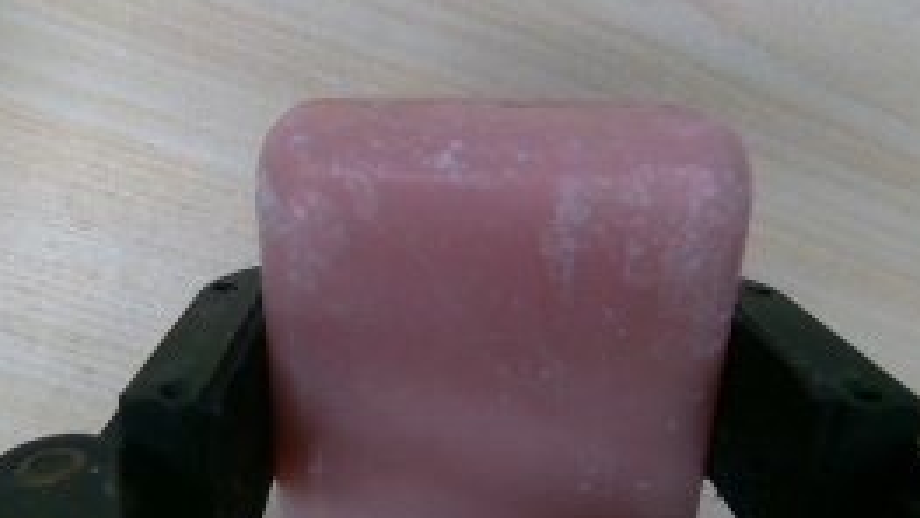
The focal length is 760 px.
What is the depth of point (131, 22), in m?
0.136
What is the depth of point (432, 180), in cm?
7.5
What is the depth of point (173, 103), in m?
0.139
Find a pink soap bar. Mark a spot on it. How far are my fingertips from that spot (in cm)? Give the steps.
Where the fingertips would meet: at (478, 320), depth ≈ 11.2 cm
Pink soap bar: at (505, 239), depth ≈ 7.6 cm
Forward = object depth - fingertip depth = 7.6 - 11.2 = -3.6 cm
Right of the fingertips ≈ 0.0 cm
Down from the fingertips ≈ -1.0 cm
Distance = √(forward² + right² + down²) = √((-3.6)² + 0.0² + (-1.0)²) = 3.7 cm
